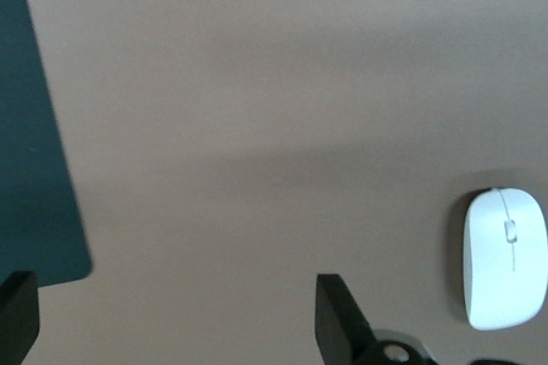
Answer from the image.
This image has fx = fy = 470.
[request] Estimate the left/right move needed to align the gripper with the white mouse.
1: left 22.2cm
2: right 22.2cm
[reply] 2
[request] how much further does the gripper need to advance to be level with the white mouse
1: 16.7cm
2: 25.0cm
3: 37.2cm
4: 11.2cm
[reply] 1
